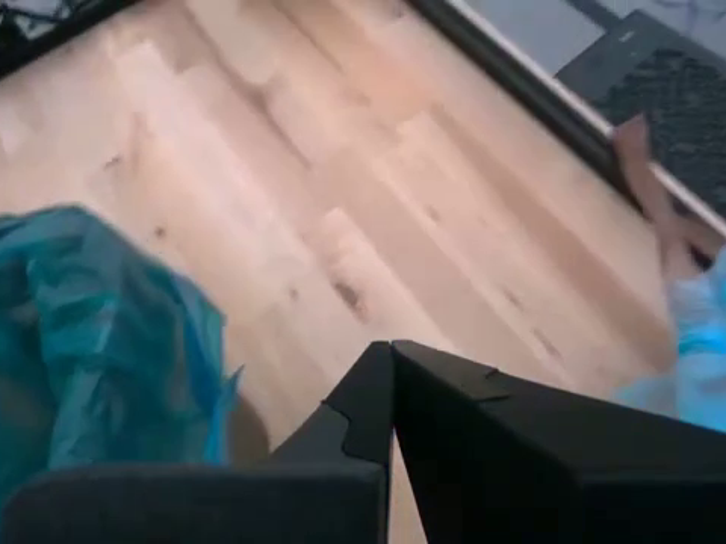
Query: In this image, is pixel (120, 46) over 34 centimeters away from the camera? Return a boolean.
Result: True
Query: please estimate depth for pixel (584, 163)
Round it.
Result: About 42 centimeters
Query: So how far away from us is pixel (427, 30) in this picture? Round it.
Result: About 48 centimeters
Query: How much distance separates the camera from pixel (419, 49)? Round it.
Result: About 48 centimeters
